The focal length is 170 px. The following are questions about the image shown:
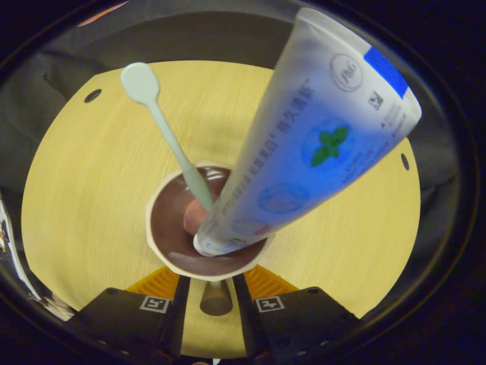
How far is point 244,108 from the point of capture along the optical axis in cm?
23.5

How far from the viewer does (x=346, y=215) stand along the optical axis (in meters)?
0.22

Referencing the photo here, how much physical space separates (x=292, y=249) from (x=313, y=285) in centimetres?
8.9

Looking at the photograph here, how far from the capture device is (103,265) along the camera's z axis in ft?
0.46

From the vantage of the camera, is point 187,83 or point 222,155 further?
point 187,83

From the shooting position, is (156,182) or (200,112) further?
(200,112)

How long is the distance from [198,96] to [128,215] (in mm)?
240

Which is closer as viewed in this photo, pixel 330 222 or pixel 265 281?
pixel 265 281

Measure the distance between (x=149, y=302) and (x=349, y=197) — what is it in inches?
11.32

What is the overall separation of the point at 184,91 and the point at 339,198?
327 millimetres

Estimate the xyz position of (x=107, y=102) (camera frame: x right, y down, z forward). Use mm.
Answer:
(-270, -200, 207)

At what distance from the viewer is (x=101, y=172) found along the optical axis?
0.17m

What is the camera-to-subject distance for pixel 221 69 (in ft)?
0.86

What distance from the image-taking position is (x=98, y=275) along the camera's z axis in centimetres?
13.2

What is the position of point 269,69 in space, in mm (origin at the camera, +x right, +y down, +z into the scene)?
(76, -291, 283)

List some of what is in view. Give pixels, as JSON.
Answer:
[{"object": "toothbrush", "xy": [164, 126]}, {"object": "cup", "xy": [171, 264]}]

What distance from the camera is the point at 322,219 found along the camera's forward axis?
8.22 inches

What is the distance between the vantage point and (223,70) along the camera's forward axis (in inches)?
10.30
